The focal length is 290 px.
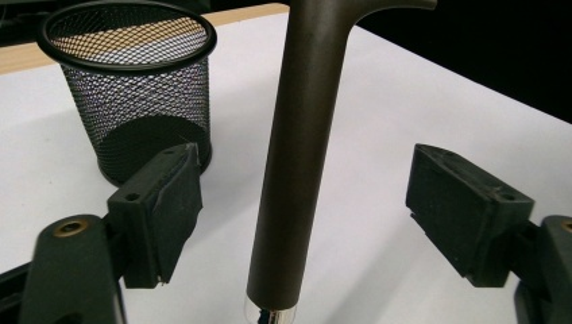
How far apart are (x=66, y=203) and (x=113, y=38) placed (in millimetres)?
112

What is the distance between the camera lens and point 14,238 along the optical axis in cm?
16.9

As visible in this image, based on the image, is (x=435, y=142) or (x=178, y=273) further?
(x=435, y=142)

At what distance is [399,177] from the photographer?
0.852ft

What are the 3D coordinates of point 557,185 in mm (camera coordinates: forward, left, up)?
(288, -269, -23)

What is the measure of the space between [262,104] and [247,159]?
82 millimetres

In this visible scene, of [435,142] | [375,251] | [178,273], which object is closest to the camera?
[178,273]

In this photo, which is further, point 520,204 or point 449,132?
point 449,132

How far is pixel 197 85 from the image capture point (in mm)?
172

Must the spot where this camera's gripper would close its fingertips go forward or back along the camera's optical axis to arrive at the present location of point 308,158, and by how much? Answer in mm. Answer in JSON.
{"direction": "back", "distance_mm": 30}

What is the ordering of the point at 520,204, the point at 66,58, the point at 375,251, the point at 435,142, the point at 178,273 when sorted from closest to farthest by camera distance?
the point at 520,204 → the point at 66,58 → the point at 178,273 → the point at 375,251 → the point at 435,142

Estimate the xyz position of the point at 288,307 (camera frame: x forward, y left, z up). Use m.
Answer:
(0.092, -0.001, -0.046)

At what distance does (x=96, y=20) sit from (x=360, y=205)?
219 mm

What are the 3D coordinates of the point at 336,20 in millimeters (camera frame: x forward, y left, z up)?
(68, -12, 33)

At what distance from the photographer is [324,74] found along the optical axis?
7.0 centimetres

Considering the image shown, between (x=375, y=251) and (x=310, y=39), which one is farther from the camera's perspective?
(x=375, y=251)

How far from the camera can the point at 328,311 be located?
0.557ft

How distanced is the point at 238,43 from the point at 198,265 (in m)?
0.30

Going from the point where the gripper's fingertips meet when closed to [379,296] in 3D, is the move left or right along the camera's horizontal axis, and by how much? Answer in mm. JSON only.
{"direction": "right", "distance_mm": 48}

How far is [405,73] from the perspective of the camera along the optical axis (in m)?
0.41

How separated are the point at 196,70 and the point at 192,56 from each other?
0.01m

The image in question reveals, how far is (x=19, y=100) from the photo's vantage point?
250 millimetres

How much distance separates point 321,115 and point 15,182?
227 millimetres

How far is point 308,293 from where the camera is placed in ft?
0.57

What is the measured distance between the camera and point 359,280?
0.19 m

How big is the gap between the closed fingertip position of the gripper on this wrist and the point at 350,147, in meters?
0.17

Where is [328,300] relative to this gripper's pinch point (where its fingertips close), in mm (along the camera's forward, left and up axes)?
(62, -15, -80)
